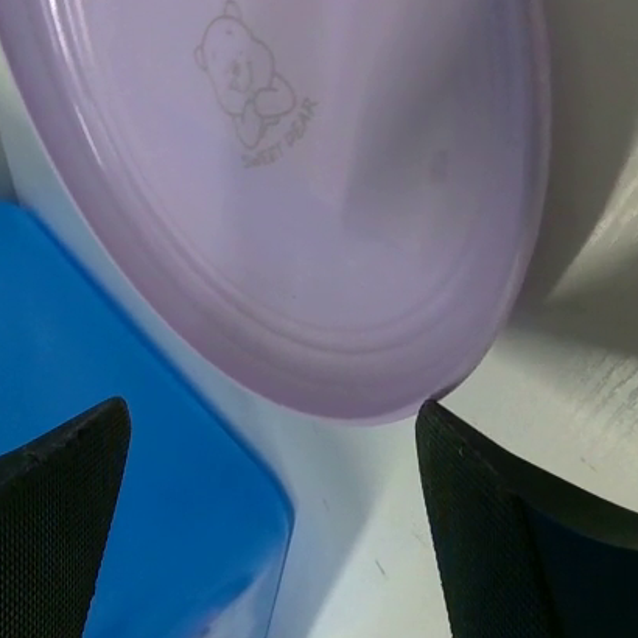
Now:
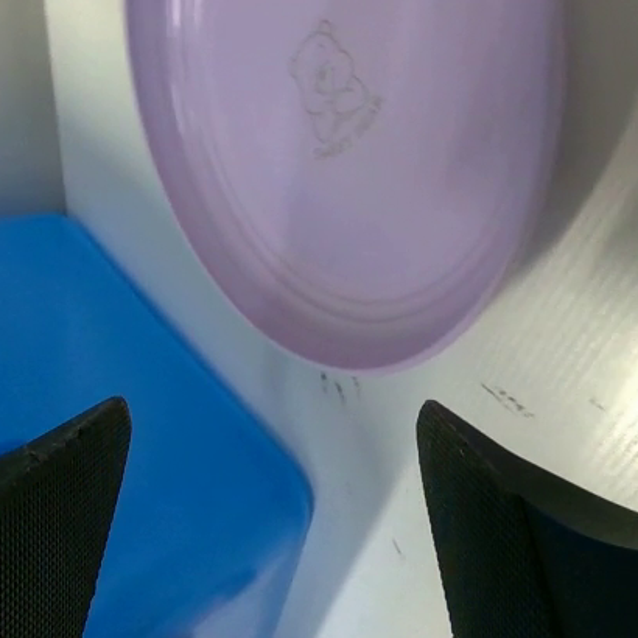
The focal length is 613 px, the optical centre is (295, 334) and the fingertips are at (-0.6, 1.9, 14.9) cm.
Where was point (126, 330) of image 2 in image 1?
[88, 335]
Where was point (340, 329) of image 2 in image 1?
[295, 355]
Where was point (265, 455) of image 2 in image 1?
[241, 469]
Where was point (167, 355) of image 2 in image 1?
[134, 362]
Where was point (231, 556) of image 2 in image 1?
[222, 565]
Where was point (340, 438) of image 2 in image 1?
[314, 455]
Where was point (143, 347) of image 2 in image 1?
[108, 355]
